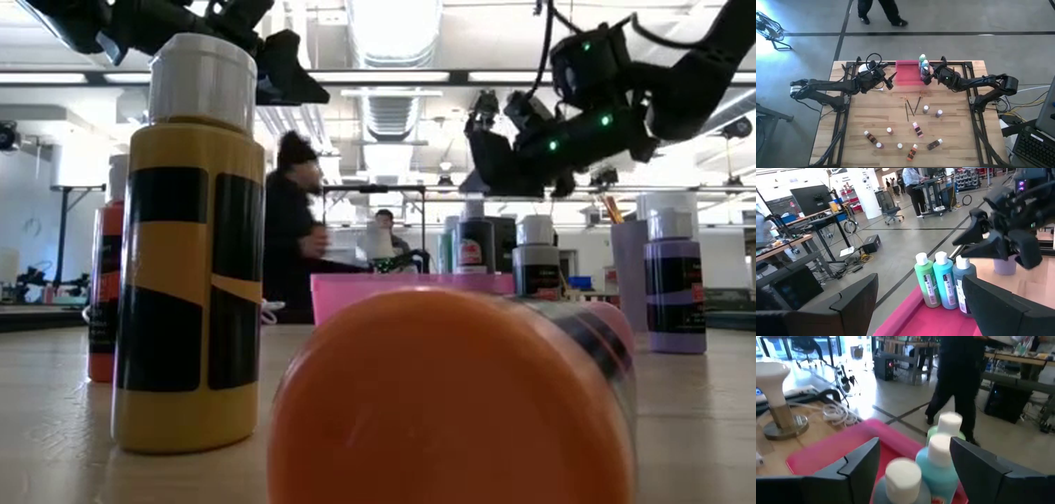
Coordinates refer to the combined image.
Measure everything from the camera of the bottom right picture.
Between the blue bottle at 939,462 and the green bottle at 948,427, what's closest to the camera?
the blue bottle
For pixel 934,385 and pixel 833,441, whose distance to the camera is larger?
pixel 934,385
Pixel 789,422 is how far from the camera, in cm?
38.8 cm
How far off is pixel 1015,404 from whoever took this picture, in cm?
210.3 cm
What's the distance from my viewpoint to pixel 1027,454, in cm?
165.4 cm
